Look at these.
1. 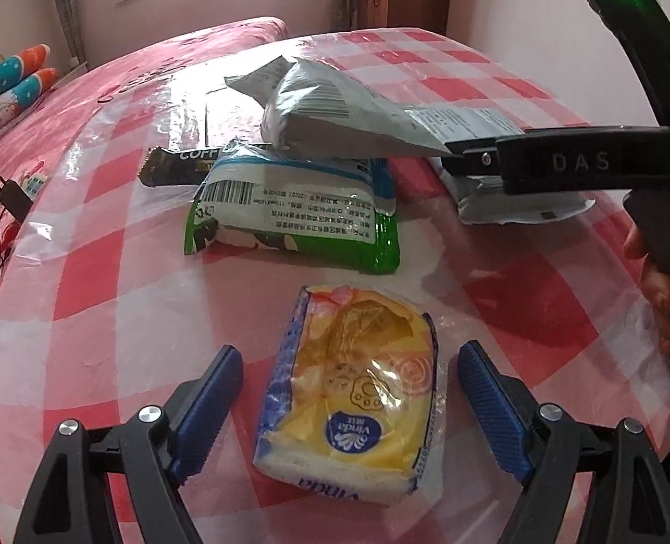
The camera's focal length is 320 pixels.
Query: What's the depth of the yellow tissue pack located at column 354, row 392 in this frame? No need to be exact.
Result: 0.10 m
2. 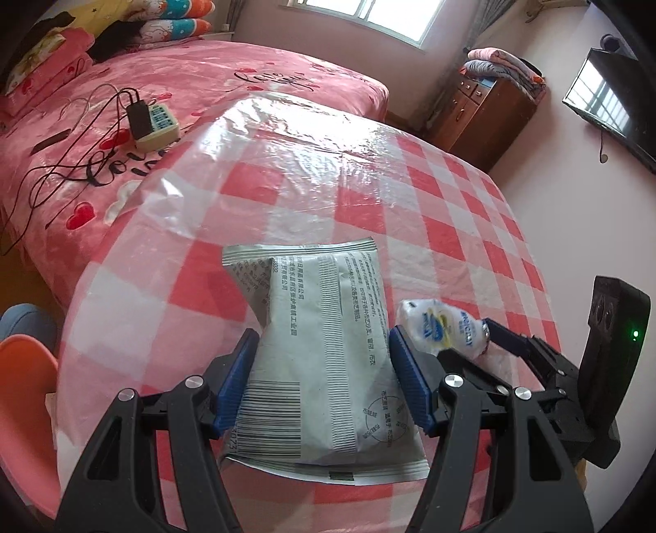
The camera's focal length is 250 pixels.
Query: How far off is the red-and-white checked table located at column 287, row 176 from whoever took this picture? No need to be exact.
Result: 0.25 m
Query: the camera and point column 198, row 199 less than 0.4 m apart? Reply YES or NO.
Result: YES
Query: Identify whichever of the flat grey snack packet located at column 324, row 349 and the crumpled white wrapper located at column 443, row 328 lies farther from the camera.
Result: the crumpled white wrapper
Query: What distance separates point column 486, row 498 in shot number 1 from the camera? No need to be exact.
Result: 0.08 m
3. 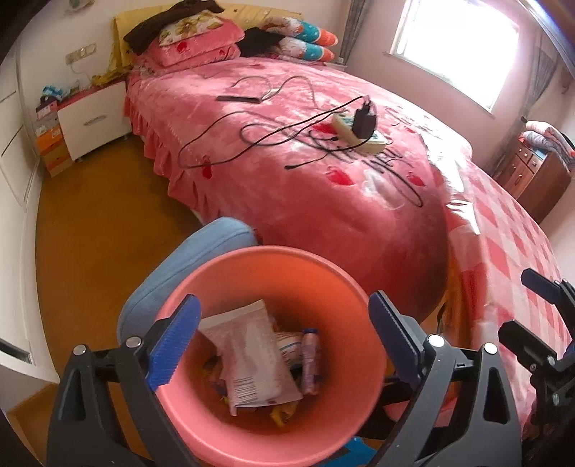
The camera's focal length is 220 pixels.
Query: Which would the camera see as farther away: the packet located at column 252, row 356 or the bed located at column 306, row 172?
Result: the bed
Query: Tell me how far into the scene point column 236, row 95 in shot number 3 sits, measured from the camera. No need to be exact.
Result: 0.64 m
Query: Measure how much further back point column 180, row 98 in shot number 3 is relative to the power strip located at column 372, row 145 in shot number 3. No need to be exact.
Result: 0.10 m
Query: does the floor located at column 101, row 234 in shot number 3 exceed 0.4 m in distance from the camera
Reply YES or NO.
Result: YES
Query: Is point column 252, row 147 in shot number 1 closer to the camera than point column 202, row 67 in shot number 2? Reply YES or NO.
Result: YES
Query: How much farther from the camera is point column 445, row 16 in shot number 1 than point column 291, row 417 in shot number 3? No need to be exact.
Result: 0.91 m
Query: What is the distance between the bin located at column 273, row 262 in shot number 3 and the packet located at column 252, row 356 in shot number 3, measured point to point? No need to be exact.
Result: 0.11 m
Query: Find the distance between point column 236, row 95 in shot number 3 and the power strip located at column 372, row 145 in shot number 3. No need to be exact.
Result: 0.49 m
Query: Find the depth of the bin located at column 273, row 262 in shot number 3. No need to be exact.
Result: 0.23 m
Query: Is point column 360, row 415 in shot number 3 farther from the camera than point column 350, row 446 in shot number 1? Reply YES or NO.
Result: YES
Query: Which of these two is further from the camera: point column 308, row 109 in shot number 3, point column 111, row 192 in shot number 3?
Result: point column 111, row 192 in shot number 3
